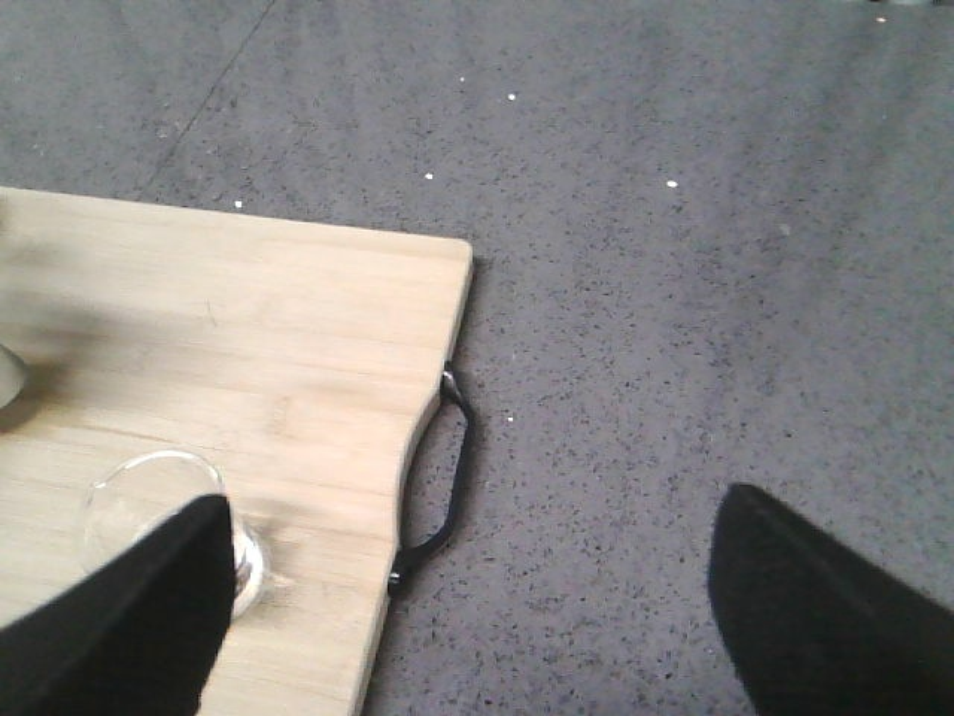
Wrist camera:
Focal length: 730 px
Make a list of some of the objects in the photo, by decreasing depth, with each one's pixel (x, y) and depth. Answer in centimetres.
1. wooden tray: [303, 361], 35.7 cm
2. clear glass cup: [125, 519], 30.7 cm

